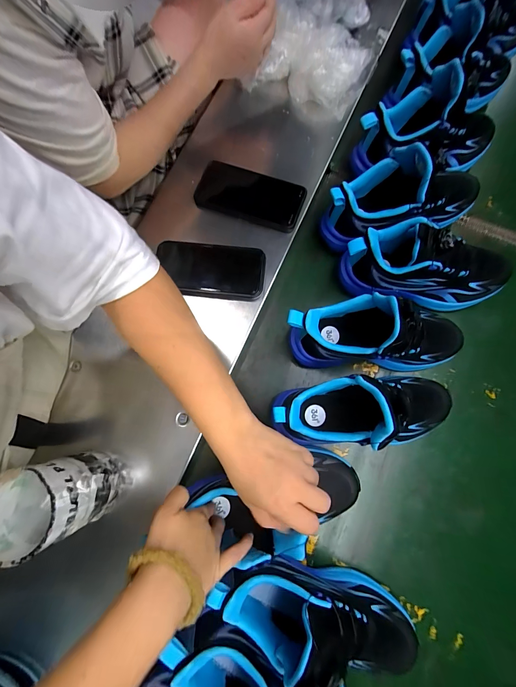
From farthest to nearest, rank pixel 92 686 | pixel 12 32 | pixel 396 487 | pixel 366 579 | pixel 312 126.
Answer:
1. pixel 312 126
2. pixel 396 487
3. pixel 366 579
4. pixel 12 32
5. pixel 92 686

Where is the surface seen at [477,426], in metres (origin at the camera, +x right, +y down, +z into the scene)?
(0.308, 0.116, 0.419)

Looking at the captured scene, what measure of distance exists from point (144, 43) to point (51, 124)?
284 millimetres

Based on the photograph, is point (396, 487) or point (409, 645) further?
point (396, 487)

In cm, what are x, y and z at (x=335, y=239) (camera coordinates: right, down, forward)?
(11.7, -15.9, 45.5)

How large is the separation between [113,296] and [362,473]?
1.233 feet

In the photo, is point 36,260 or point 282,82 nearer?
point 36,260

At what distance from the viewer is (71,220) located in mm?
208

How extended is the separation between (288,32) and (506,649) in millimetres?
942

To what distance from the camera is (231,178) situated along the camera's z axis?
0.472 m

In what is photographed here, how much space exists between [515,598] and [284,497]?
383 millimetres

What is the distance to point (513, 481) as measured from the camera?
0.405m

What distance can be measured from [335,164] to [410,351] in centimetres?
35.5

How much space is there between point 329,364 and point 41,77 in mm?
425

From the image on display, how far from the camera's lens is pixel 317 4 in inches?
20.76

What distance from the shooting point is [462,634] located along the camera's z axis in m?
0.364

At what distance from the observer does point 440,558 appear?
0.385 metres

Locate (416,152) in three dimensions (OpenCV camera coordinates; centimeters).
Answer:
(19.1, -23.1, 36.0)

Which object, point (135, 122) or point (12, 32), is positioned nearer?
point (12, 32)

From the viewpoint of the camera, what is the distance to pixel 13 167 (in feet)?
0.587

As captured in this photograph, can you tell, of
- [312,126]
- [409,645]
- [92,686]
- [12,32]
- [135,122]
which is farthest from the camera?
[312,126]

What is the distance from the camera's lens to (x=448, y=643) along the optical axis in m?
0.362

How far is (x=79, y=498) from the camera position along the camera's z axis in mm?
311
